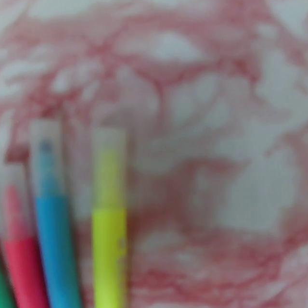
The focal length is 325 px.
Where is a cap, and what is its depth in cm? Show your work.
Pixel: (109, 168)
Edge pixels: (109, 127), (109, 207)
Size in pixels = 207 - 127 = 80 px
True size ~ 3.8 cm
Depth = focal length * true size / size in pixels = 325 * 3.8 / 80 = 15.4 cm
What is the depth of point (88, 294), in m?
0.150
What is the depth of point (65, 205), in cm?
14.8
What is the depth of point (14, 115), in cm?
15.1
